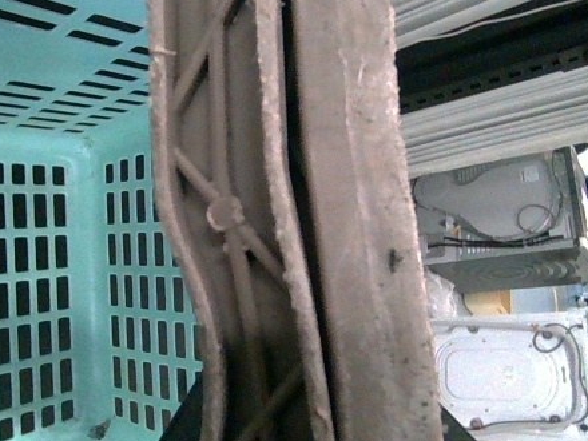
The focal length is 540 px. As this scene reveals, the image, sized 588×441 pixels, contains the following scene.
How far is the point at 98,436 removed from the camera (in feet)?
1.076

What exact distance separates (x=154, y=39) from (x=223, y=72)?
0.038 feet

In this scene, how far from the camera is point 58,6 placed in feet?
0.553

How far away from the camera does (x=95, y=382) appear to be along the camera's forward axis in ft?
1.122

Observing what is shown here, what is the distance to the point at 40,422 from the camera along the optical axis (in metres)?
0.312

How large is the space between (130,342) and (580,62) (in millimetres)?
648

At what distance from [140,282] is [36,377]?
0.089 meters

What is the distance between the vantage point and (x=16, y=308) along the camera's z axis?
31.1 centimetres

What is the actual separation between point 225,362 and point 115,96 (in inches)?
8.52

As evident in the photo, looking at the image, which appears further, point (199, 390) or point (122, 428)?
point (122, 428)

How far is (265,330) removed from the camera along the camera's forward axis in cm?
7.5

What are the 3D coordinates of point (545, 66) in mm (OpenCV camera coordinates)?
(322, -198, 713)

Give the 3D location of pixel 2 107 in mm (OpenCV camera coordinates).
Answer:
(-147, -57, 255)

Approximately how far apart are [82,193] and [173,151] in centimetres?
28.6

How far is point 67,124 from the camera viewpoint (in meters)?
0.297

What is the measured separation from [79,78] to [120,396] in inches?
8.07

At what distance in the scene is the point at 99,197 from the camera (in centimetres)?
33.3

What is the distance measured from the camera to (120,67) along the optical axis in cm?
22.5

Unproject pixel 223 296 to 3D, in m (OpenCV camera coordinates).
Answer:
(-0.010, 0.011, 0.075)
